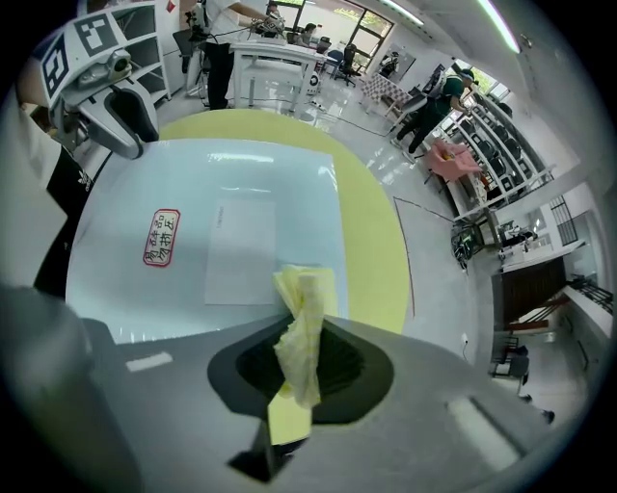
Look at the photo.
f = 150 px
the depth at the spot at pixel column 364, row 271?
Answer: 203 mm
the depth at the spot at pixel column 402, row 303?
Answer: 208 mm
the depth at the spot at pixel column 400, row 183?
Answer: 1552 mm
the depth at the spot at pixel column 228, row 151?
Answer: 133 mm
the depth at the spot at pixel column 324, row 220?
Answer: 139 mm
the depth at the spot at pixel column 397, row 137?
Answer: 1877 mm
